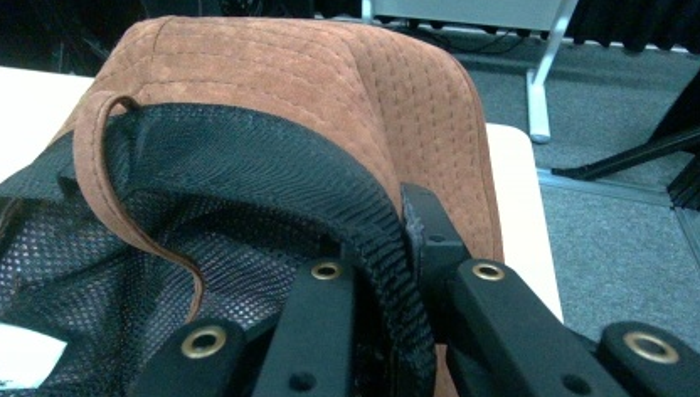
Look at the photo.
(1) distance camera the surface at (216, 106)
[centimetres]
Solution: 9.7 centimetres
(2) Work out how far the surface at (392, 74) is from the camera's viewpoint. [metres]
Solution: 0.157 metres
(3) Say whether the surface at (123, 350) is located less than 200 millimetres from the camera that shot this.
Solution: yes
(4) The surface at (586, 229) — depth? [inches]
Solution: 42.3 inches
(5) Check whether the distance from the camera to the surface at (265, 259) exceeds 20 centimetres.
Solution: no
